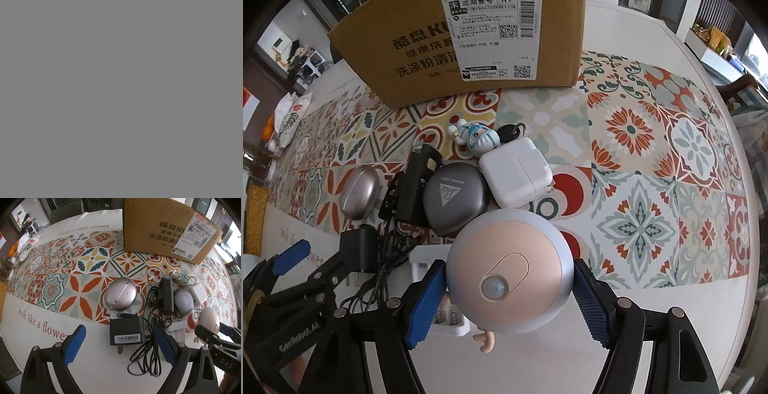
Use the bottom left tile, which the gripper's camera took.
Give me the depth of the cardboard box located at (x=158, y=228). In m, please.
It's roughly 0.129 metres from the lens.
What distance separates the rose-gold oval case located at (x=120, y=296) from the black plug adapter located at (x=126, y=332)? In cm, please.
It comes to 5.7 centimetres.
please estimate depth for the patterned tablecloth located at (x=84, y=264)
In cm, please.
It's about 20.7 centimetres away.
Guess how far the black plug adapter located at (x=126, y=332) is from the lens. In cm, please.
Somewhere near 12.8 centimetres.
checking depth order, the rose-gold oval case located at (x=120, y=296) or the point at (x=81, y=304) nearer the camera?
The rose-gold oval case located at (x=120, y=296) is nearer.
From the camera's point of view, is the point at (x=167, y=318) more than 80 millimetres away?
Yes
